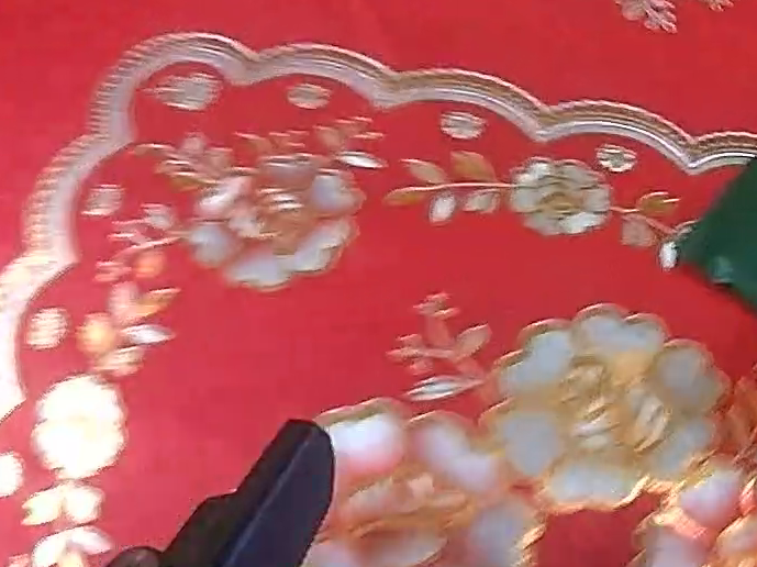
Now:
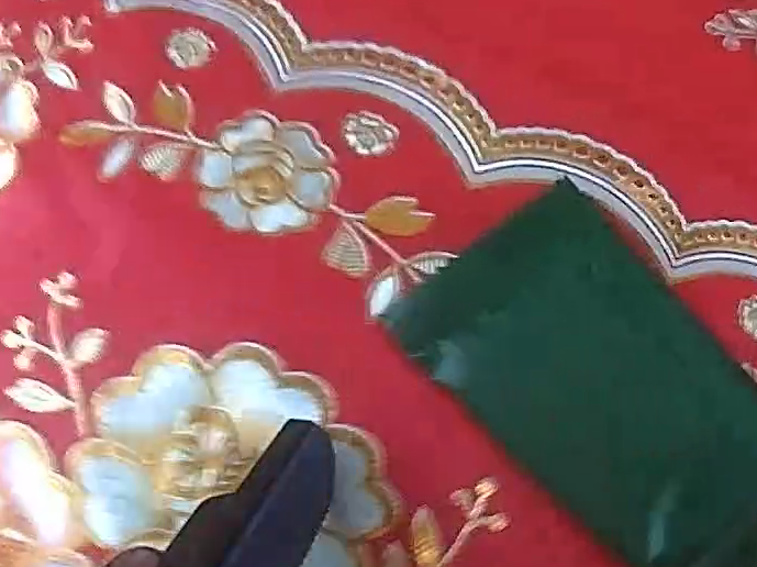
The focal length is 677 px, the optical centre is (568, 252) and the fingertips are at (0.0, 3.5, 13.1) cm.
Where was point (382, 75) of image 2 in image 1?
[605, 119]
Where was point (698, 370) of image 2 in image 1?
out of view
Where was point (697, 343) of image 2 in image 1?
out of view
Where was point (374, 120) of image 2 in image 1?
[615, 149]
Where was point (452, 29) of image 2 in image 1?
[633, 81]
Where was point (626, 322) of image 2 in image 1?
out of view
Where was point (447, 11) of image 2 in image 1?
[625, 71]
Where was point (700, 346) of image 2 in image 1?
out of view
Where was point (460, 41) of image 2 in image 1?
[643, 88]
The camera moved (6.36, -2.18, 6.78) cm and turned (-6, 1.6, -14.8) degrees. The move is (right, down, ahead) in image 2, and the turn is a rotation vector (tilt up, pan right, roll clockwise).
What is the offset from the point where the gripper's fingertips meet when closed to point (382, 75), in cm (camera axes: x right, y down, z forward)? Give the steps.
Match in image 1: (605, 119)
Lens distortion: small
With the camera's turn undone = (605, 119) rotated by (6, -1.6, 14.8) degrees = (630, 57)
Parallax in x = 630 - 382 = 248 px
Pixels from centre = 630 - 568 = 62 px
Depth = (focal length * move right - pixels from centre * move ahead) / parallax = (677 * 6.36 - 62 * 6.78) / 248 = (4305.72 - 420.36) / 248 = 3885.36 / 248 = 15.7 cm
Right of the camera: about -4.5 cm
Down from the camera: about -4.3 cm
Offset = (right, down, depth) - fingertips = (-4.5, -4.3, 15.7) - (0.0, 3.5, 13.1) = (-4.5, -7.8, 2.6) cm
Would the fingertips close on that exact spot? no
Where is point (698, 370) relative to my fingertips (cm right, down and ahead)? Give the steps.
Match in image 1: out of view, so can't triangulate
Depth by eye: about 14.1 cm
Right of the camera = (x - centre x) * depth / focal length = (698 - 568) * 14.1 / 677 = 2.7 cm
Down from the camera = (y - centre y) * depth / focal length = (370 - 252) * 14.1 / 677 = 2.5 cm
Offset = (right, down, depth) - fingertips = (2.7, 2.5, 14.1) - (0.0, 3.5, 13.1) = (2.7, -1.0, 1.0) cm
Would the fingertips close on that exact spot? maybe
